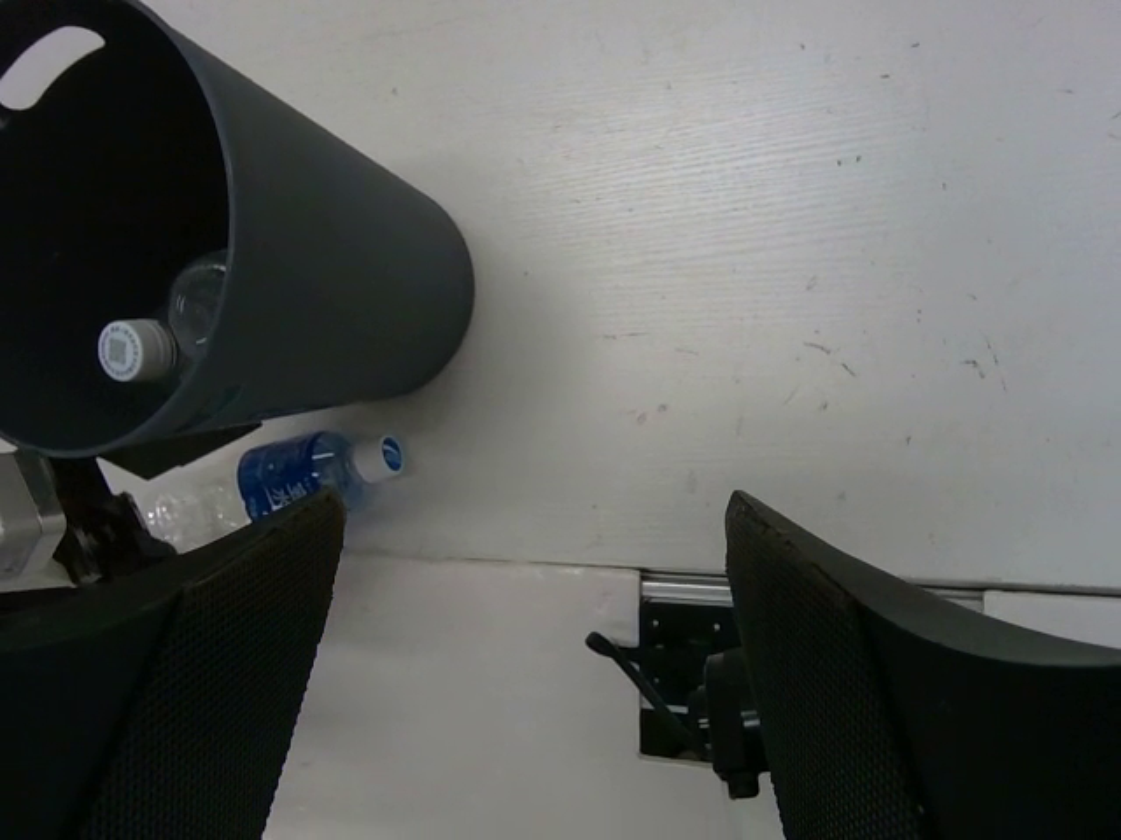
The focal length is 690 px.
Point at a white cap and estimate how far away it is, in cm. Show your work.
Position in the image: (133, 349)
Edge pixels: (98, 351), (176, 351)
Apparent span = 176 - 98 = 78 px
Physical span ≈ 3.5 cm
Distance = focal length × physical span / apparent span = 690 × 3.5 / 78 = 31.0 cm
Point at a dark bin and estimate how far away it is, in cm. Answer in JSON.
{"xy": [153, 161], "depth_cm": 38.0}
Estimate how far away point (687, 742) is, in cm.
45.7
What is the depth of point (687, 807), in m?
0.465
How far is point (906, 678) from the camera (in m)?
0.070
